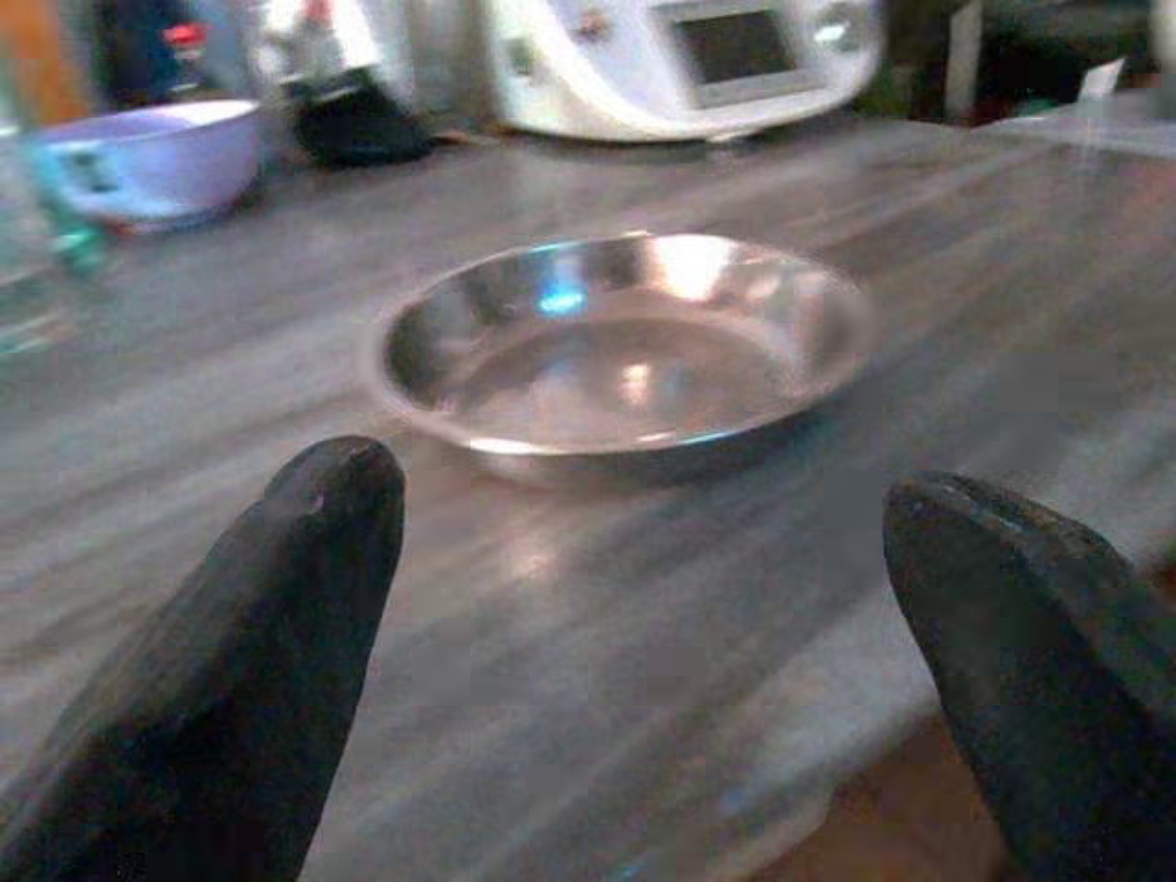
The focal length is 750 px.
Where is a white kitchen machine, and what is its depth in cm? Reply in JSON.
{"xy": [610, 68], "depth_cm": 48.2}
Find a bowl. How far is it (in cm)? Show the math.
Location: (644, 357)
Edge pixels: (368, 368), (868, 348)
Size in the image = sqrt((868 - 368)^2 + (368 - 348)^2) = 500 px
True size: about 15.2 cm
Depth = focal length * true size / size in the image = 750 * 15.2 / 500 = 22.8 cm
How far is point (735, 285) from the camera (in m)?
0.279
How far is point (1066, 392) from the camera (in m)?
0.216
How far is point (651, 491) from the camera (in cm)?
19.3
